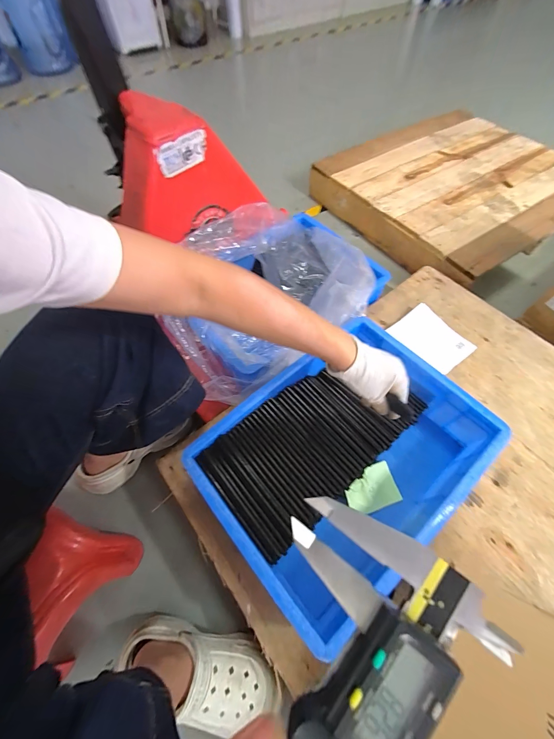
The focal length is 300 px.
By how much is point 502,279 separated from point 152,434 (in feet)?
3.862

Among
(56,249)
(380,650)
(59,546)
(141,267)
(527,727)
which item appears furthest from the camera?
(59,546)

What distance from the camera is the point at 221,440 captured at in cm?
46.6

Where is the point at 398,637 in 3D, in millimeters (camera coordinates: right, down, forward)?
(41, 90, 100)

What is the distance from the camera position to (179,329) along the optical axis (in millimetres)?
650

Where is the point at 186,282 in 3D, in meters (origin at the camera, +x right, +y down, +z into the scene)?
(-0.082, -0.079, 0.273)

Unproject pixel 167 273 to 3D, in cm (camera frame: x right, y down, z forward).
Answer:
(-9.6, -8.4, 26.1)

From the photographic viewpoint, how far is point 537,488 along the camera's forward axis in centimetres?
53.0

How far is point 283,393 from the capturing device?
51.9 cm

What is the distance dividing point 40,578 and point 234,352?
44.4 cm

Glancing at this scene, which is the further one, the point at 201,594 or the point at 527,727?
the point at 201,594

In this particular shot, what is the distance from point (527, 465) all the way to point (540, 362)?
258 millimetres

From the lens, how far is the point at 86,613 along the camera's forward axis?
0.548m

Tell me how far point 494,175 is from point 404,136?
17.88 inches

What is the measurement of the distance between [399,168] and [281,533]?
137.4 cm

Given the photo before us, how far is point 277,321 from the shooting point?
31.8cm

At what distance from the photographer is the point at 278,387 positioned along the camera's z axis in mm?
512

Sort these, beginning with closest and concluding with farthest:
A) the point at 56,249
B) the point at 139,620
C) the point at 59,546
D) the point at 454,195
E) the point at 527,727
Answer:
the point at 56,249 → the point at 527,727 → the point at 59,546 → the point at 139,620 → the point at 454,195

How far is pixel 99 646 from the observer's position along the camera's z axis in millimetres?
494

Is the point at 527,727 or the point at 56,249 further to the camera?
the point at 527,727

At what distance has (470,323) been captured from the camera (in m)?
0.721

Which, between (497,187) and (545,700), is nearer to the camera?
(545,700)

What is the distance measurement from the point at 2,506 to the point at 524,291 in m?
1.372
